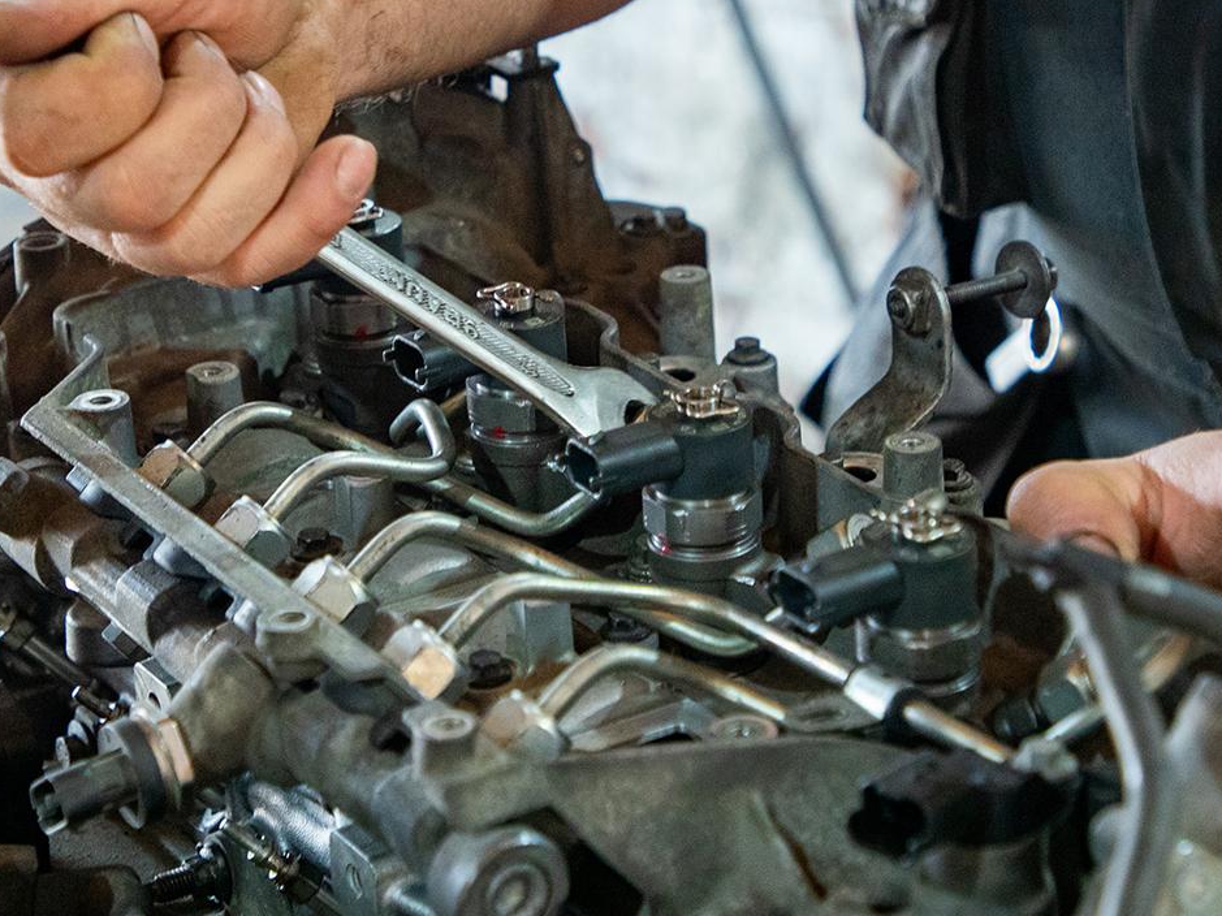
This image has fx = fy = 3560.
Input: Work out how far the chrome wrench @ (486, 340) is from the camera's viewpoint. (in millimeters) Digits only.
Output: 992
